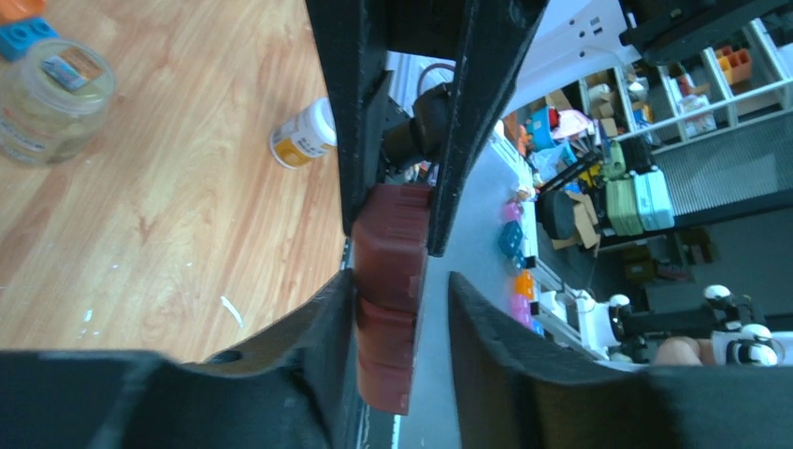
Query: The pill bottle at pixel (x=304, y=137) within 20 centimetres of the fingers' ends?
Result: No.
